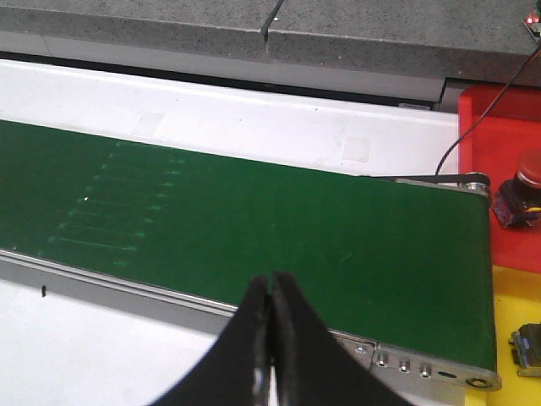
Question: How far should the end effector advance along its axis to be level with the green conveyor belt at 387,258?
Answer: 0.190 metres

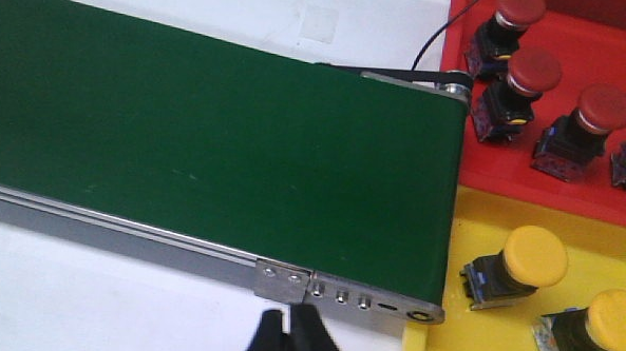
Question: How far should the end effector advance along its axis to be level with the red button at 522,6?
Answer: 0.326 metres

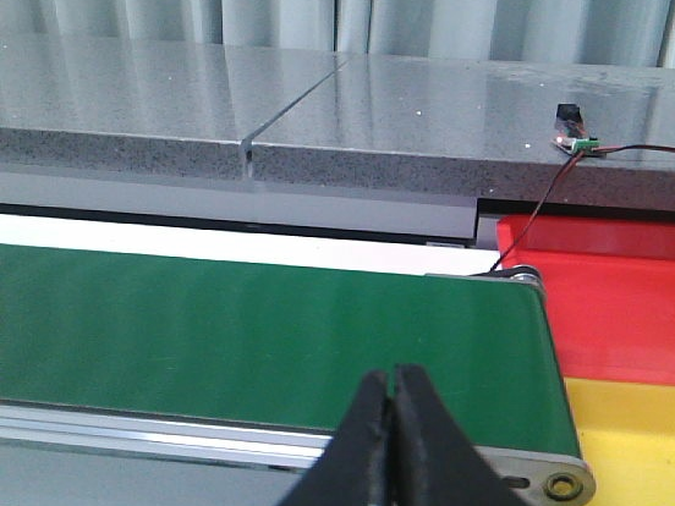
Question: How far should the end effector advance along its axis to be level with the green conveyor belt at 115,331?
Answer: 0.193 metres

